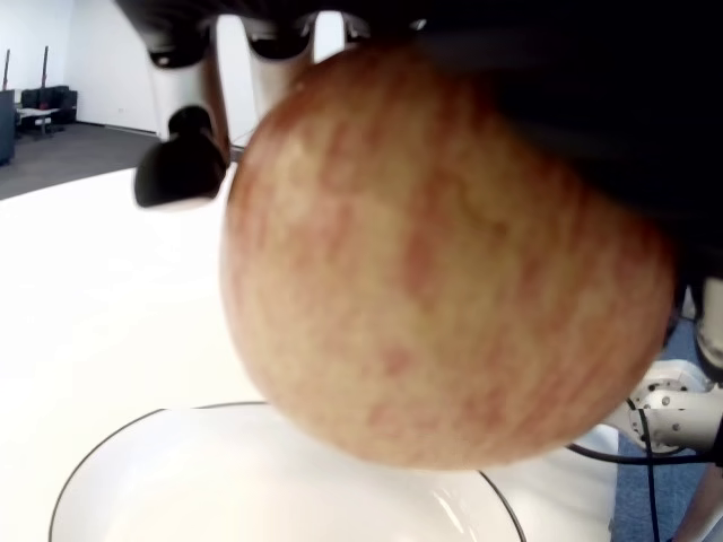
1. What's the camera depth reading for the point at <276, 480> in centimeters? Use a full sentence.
The point at <276, 480> lies at roughly 19.6 cm from the camera.
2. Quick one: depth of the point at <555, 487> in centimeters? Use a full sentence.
The point at <555, 487> lies at roughly 21.8 cm from the camera.
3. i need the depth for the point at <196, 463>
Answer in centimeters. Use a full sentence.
Relative to the camera, the point at <196, 463> sits at a depth of 18.9 cm.
